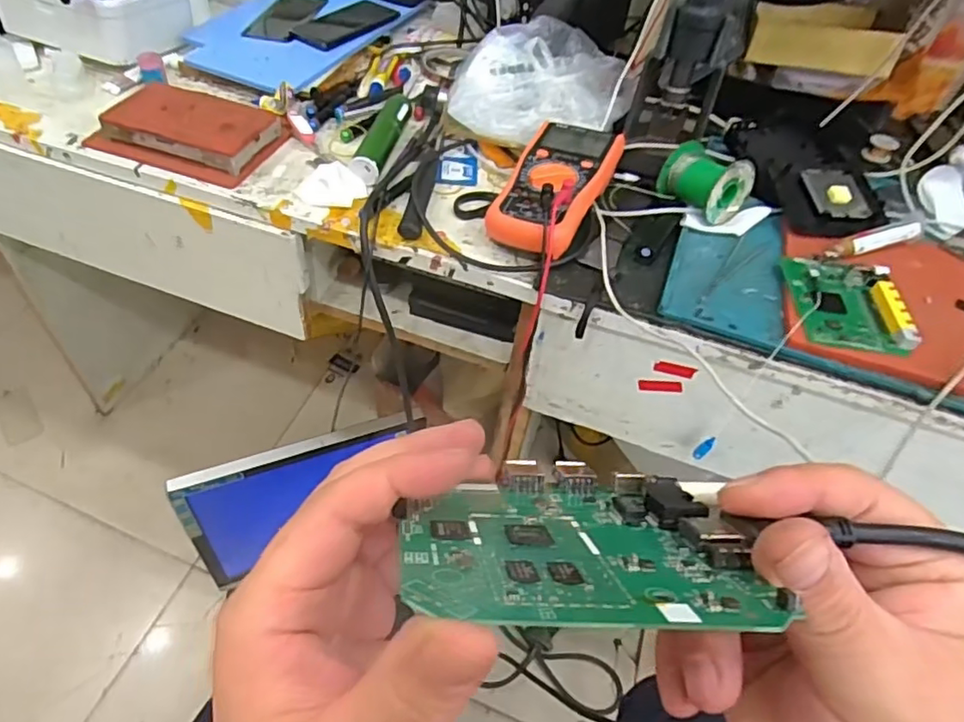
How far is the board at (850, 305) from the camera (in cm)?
52.9
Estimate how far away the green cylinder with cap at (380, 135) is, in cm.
69.2
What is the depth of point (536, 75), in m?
0.66
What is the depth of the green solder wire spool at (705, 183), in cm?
60.5
